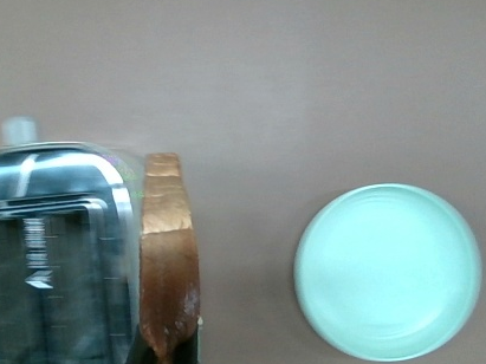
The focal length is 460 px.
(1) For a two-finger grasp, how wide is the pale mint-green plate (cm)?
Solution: 20.7cm
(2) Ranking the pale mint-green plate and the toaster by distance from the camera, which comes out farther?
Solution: the pale mint-green plate
